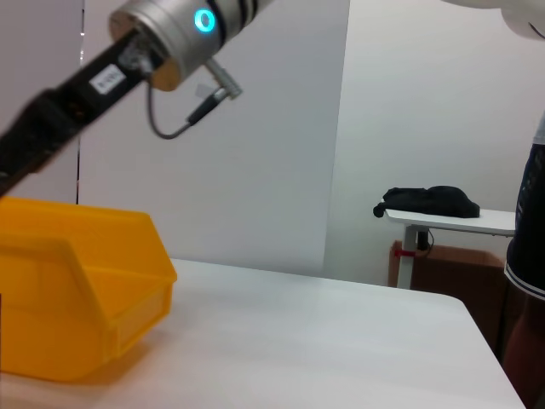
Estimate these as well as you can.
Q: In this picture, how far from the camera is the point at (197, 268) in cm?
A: approximately 77.5 centimetres
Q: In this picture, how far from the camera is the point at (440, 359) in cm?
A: approximately 52.1 centimetres
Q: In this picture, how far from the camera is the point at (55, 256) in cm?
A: approximately 38.5 centimetres
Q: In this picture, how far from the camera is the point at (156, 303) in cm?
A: approximately 47.7 centimetres
